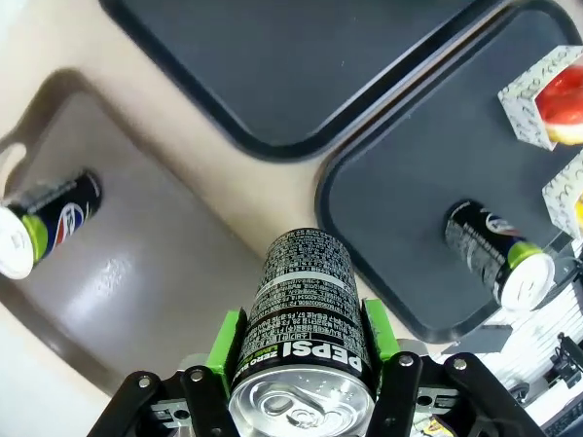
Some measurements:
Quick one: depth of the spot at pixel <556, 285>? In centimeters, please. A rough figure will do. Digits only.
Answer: 55
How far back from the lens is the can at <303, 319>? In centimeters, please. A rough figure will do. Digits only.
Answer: 12
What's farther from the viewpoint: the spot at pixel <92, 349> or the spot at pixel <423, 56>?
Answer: spot at pixel <92, 349>
